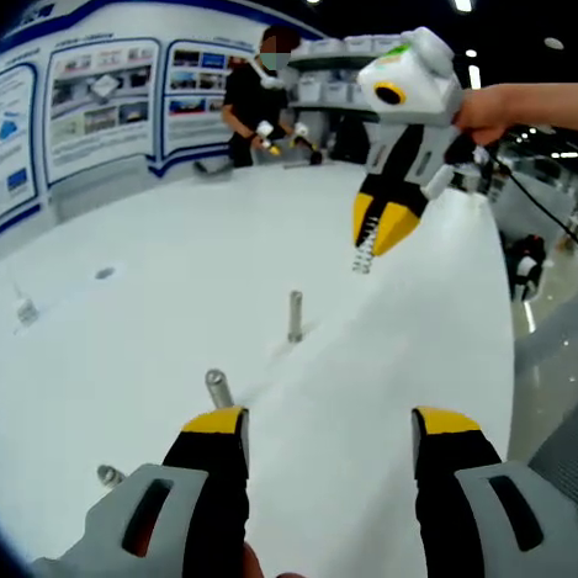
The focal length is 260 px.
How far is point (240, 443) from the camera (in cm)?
7.7
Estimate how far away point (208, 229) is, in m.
0.50
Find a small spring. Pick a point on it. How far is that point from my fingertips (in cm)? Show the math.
Where the fingertips would meet: pixel (333, 410), depth ≈ 11.6 cm
Small spring: pixel (364, 256), depth ≈ 23.1 cm
Ahead = object depth − fingertip depth = 23.1 − 11.6 = 11.5 cm
Right of the fingertips ≈ 3.1 cm
Down from the fingertips ≈ -8.6 cm
Straight-line distance = √(ahead² + right² + down²) = √(11.5² + 3.1² + (-8.6)²) = 14.7 cm
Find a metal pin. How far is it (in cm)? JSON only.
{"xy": [216, 380], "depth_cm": 16.0}
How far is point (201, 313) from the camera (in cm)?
29.4
